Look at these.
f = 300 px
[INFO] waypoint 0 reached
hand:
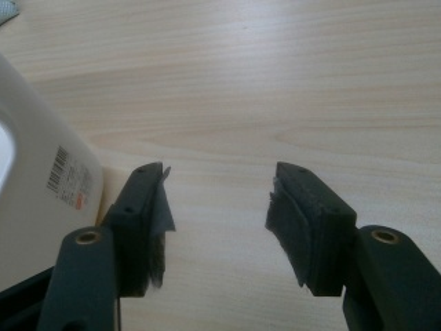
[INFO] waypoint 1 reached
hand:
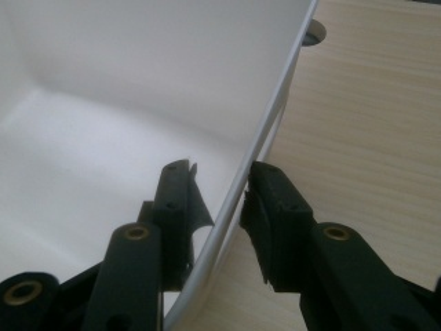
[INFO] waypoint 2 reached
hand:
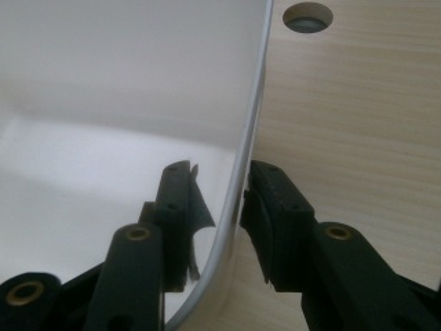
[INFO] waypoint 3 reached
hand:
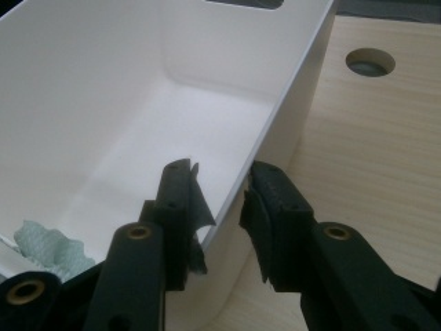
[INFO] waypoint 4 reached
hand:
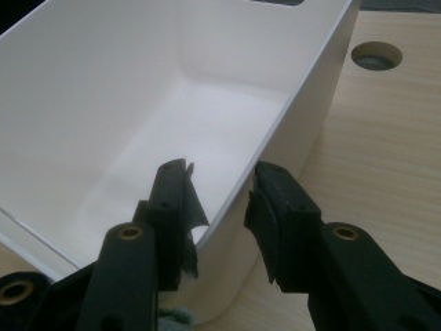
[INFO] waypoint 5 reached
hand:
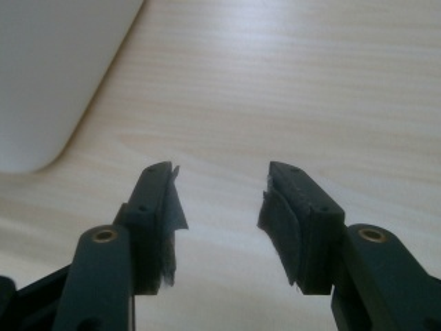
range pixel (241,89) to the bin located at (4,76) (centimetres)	16
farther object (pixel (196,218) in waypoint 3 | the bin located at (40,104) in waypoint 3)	bin located at (40,104) in waypoint 3
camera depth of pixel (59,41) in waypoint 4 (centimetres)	22
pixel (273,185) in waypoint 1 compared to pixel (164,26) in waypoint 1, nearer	pixel (273,185) in waypoint 1
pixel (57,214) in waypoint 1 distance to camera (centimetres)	22
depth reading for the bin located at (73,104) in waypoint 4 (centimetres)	24
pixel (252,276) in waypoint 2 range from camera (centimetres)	20
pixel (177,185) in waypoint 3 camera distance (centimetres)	9
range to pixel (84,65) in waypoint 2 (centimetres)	24
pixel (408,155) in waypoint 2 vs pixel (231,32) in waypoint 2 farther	pixel (408,155) in waypoint 2
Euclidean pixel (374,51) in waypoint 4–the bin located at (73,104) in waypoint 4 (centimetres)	32
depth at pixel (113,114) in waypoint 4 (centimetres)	27
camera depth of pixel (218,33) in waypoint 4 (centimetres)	29
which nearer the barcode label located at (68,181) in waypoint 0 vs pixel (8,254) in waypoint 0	pixel (8,254) in waypoint 0
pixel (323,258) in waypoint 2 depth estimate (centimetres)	7
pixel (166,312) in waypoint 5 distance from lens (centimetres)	17
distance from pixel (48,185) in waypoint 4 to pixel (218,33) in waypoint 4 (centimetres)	21
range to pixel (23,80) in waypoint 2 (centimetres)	25
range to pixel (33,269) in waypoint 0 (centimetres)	13
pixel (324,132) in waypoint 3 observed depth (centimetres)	29
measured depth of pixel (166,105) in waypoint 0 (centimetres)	23
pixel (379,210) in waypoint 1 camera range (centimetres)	23
